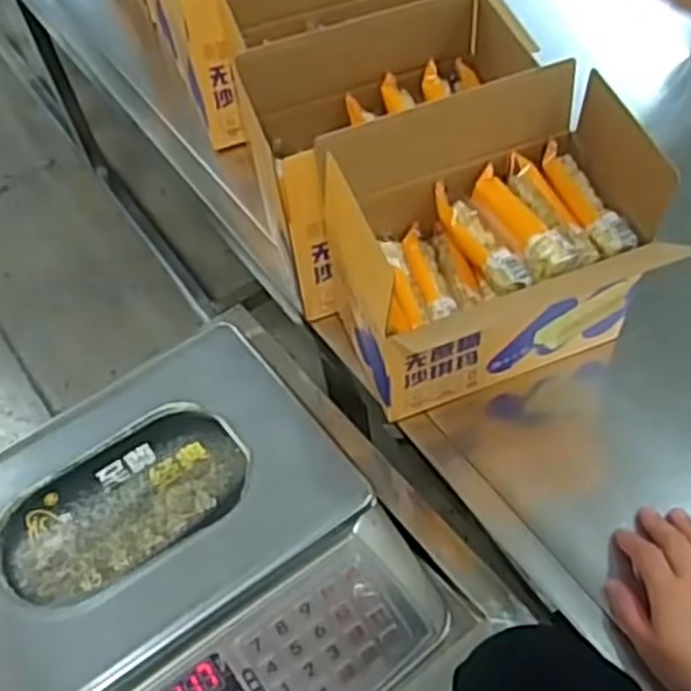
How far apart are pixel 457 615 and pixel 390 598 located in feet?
0.216

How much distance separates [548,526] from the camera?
24.30 inches

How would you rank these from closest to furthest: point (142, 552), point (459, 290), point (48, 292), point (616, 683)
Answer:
point (616, 683)
point (142, 552)
point (459, 290)
point (48, 292)

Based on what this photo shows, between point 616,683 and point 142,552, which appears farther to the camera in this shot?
point 142,552

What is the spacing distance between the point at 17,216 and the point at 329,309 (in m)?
1.168

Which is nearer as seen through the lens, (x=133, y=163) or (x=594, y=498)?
(x=594, y=498)

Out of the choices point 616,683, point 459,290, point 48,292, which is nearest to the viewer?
point 616,683

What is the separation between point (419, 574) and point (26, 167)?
146.7 cm

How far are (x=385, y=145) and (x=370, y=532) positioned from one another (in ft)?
1.004

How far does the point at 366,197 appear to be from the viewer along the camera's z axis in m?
0.674

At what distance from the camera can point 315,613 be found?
0.606 meters

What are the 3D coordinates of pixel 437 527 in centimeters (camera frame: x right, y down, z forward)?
(7.9, 15.7, 68.7)

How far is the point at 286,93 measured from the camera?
0.728 m

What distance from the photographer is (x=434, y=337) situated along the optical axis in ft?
2.050

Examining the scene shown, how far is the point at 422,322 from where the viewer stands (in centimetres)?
64.0

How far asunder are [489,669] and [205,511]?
0.241 m

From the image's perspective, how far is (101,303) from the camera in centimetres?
153.8

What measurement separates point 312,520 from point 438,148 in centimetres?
31.1

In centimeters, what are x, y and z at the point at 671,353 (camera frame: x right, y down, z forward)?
(30.6, 1.0, 75.6)

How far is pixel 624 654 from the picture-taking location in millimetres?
561

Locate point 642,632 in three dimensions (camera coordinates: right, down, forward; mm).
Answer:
(205, 199, 544)

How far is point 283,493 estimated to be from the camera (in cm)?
63.0

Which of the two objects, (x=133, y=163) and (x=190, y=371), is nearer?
(x=190, y=371)
